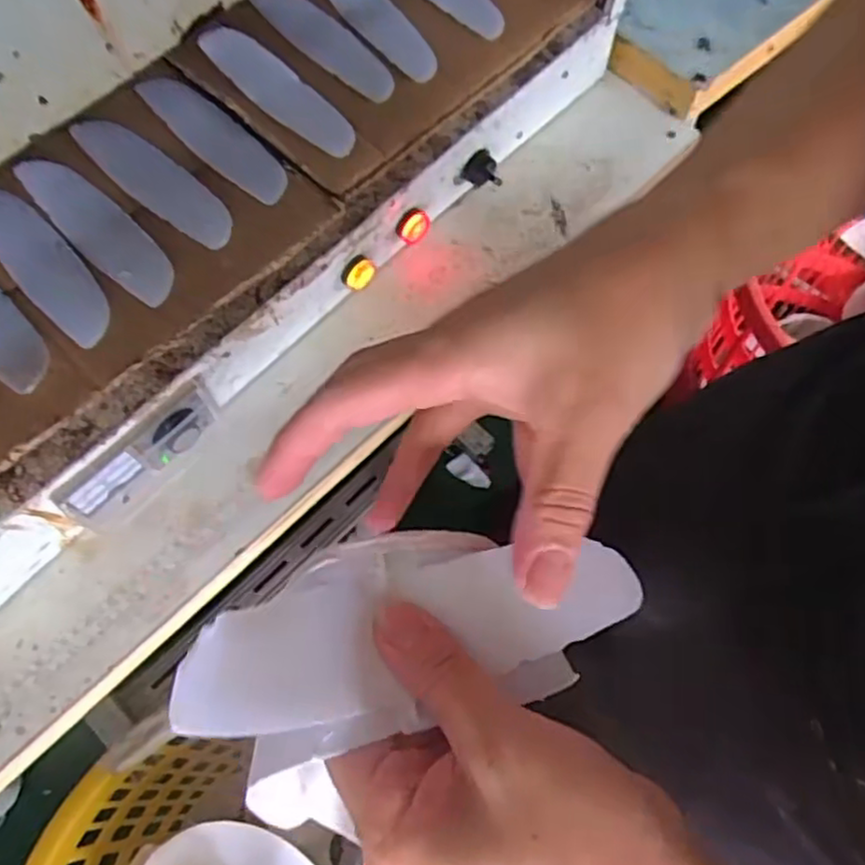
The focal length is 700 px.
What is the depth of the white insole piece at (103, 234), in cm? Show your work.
Endpoints: (29, 160), (167, 298)
Real span ≈ 14.5 cm
Span in the image = √((167 - 29)² + (298 - 160)²) = 195 px
Depth = focal length × real span / span in the image = 700 × 14.5 / 195 = 52.1 cm
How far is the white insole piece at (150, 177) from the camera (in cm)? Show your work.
Endpoints: (77, 123), (229, 239)
Real span ≈ 14.7 cm
Span in the image = √((229 - 77)² + (239 - 123)²) = 191 px
Depth = focal length × real span / span in the image = 700 × 14.7 / 191 = 53.9 cm
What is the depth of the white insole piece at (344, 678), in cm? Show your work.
Endpoints: (167, 714), (638, 578)
Real span ≈ 15.7 cm
Span in the image = √((638 - 167)² + (714 - 578)²) = 490 px
Depth = focal length × real span / span in the image = 700 × 15.7 / 490 = 22.4 cm
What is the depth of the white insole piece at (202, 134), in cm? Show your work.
Endpoints: (145, 80), (282, 197)
Real span ≈ 14.3 cm
Span in the image = √((282 - 145)² + (197 - 80)²) = 180 px
Depth = focal length × real span / span in the image = 700 × 14.3 / 180 = 55.6 cm
